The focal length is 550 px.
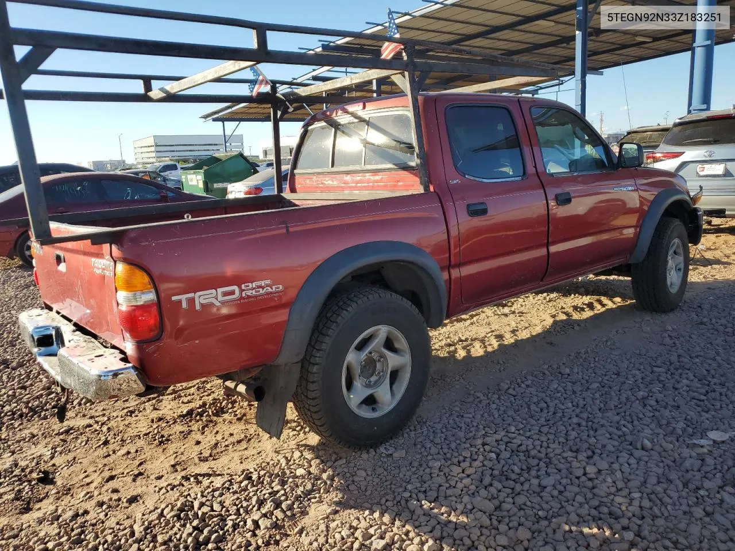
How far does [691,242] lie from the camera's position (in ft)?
18.5

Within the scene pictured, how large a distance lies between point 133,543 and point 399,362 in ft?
5.14

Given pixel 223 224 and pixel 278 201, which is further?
pixel 278 201

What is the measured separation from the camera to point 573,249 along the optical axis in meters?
4.29

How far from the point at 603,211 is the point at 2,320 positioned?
6130mm

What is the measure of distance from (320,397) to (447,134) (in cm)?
186

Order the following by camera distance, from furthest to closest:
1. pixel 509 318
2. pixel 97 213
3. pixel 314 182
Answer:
pixel 509 318 > pixel 314 182 > pixel 97 213

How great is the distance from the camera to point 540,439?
3.04m

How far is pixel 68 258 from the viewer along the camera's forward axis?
2.84 m

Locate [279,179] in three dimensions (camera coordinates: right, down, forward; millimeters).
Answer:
(-820, -900, 5121)

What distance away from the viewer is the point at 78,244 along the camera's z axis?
2.65 meters

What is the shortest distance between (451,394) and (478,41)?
13206 millimetres

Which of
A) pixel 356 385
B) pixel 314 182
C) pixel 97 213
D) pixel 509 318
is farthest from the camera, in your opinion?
pixel 509 318

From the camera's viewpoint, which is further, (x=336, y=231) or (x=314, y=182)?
(x=314, y=182)

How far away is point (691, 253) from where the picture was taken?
7.70 m

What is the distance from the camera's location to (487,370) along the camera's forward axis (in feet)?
13.3

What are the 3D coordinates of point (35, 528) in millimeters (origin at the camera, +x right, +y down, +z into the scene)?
(-1537, 1175, 2535)

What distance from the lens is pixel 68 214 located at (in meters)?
3.67

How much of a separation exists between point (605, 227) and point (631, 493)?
8.26ft

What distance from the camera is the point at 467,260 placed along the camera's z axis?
139 inches

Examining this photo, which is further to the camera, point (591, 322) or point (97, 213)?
point (591, 322)

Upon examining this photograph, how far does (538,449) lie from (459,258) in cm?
121

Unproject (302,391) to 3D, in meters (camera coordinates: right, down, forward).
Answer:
(-0.33, 0.59, 2.80)
